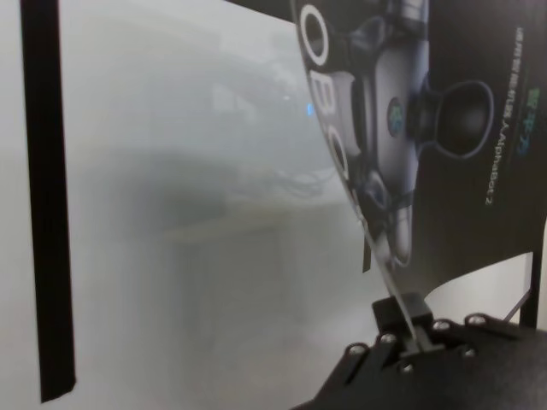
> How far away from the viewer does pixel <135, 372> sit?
25.1 centimetres.
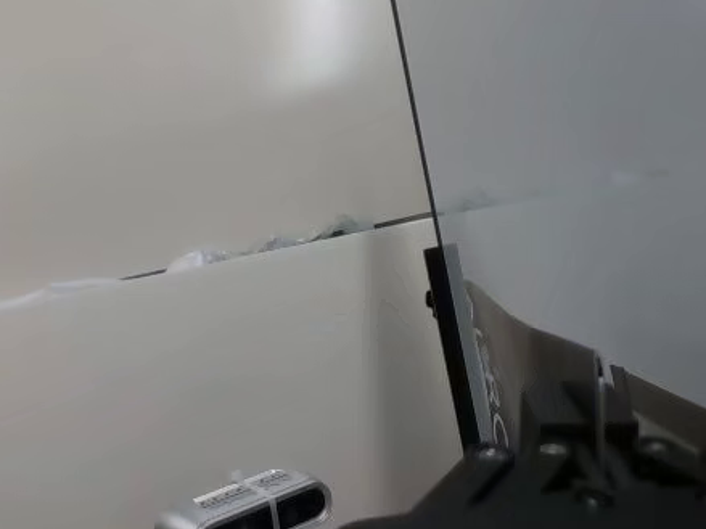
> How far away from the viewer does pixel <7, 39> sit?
133.1 centimetres.
